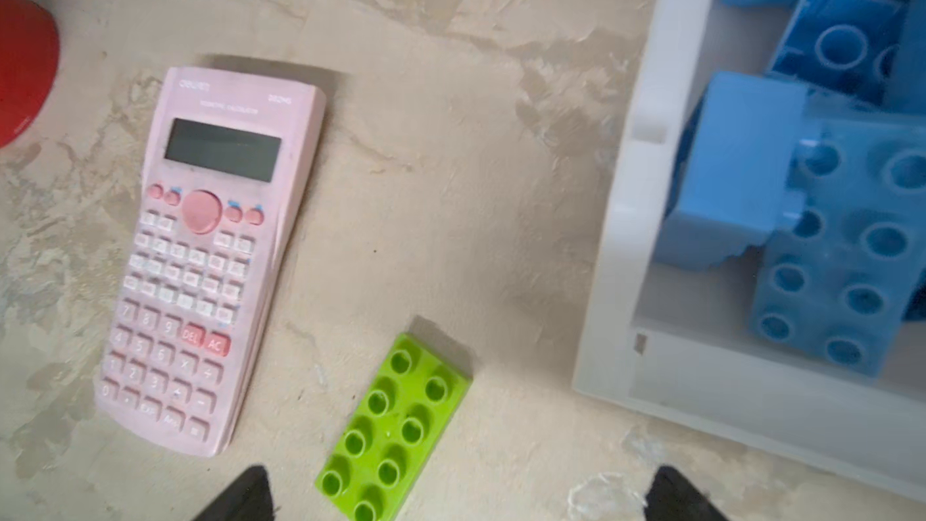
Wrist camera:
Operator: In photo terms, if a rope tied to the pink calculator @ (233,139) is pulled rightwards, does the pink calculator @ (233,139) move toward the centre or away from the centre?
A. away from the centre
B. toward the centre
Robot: B
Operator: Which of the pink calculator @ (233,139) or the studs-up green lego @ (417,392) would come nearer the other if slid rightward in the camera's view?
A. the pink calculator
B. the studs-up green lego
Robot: A
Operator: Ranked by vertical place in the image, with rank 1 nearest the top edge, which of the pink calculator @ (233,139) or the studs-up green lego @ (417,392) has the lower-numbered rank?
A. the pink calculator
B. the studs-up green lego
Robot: A
